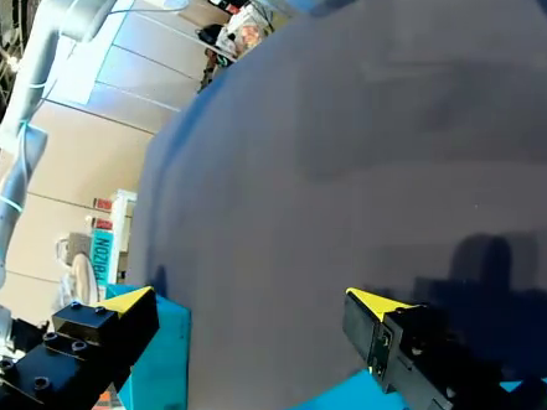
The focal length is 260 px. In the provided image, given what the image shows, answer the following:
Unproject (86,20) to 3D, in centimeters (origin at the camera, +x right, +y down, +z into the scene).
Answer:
(-40.3, -40.7, 35.5)

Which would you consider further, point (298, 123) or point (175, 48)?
point (175, 48)

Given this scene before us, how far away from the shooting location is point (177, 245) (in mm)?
644

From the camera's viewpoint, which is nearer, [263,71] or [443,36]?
[443,36]

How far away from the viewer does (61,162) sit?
65.95 inches

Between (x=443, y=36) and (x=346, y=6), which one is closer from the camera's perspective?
(x=443, y=36)

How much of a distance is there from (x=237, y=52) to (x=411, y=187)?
255.9 cm

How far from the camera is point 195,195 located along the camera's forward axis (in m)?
0.628

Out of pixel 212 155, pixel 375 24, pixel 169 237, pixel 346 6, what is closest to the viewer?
pixel 375 24

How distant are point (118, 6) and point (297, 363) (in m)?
2.314

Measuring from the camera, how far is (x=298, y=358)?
313mm

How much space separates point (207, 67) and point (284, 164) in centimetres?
278.0

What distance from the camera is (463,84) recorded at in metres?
0.221

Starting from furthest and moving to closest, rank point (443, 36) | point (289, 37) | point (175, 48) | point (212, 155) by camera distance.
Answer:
point (175, 48) > point (212, 155) > point (289, 37) > point (443, 36)

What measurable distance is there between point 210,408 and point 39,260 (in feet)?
7.502

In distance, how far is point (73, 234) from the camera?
150.1 cm

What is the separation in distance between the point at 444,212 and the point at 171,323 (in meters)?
0.537

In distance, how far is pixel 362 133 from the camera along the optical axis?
0.319 metres

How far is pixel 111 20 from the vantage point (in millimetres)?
1334

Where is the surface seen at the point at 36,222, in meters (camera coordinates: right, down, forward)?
(-2.030, 0.179, 1.574)

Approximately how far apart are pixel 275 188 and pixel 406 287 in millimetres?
252

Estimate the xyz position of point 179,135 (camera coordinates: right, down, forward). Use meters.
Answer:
(-0.317, -0.235, 0.825)

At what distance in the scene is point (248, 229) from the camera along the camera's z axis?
0.450 metres
